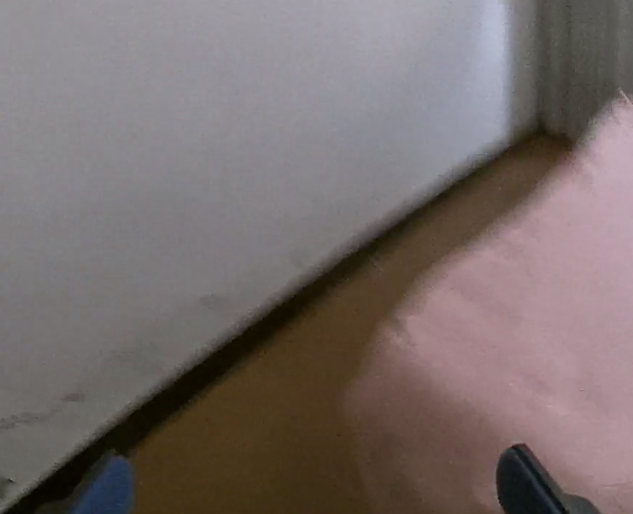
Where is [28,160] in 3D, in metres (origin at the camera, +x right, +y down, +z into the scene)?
(-0.428, -0.166, 0.567)

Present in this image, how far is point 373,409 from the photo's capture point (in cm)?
45.7

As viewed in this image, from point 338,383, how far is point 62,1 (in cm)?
93.2

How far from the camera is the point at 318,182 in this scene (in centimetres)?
105.8

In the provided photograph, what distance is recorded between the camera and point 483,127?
157.6 centimetres

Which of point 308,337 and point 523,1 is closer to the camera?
point 308,337

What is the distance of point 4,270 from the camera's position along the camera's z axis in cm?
58.4

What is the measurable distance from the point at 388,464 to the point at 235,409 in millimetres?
579

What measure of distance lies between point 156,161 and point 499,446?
0.680m

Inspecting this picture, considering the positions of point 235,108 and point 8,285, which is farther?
point 235,108

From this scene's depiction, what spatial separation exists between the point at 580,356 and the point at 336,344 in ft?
2.358

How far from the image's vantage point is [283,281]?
1.087 m

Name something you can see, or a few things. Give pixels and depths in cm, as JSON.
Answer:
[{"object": "white wall", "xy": [167, 108], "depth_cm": 72.1}]

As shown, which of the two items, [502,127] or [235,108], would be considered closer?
[235,108]

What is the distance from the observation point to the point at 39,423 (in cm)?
68.3

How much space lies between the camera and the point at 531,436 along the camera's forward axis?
0.365 meters

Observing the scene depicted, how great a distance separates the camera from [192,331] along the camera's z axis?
921mm

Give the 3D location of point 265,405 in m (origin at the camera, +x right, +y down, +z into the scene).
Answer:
(-0.113, 0.326, 0.949)
